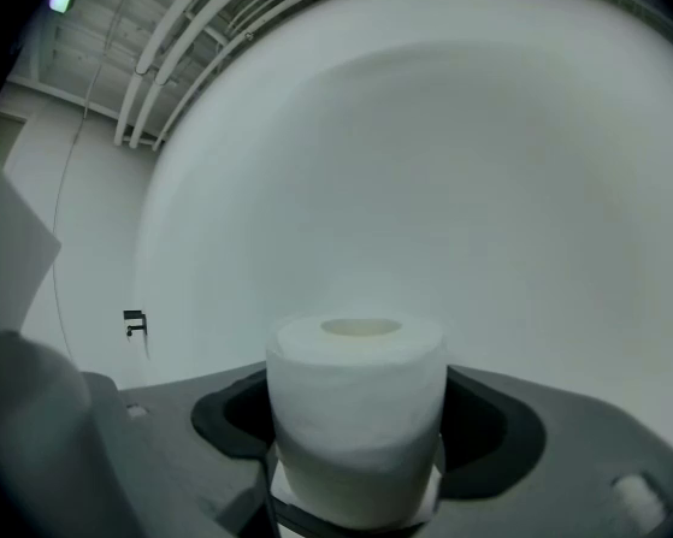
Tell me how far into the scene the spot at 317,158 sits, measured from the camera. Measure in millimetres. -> 167 millimetres
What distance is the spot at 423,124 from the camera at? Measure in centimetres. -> 11.8 centimetres
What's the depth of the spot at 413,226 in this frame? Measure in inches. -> 4.7 inches
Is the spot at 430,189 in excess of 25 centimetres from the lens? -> No
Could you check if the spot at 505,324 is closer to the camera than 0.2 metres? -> Yes
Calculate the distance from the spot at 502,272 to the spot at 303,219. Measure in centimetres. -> 16.3 centimetres
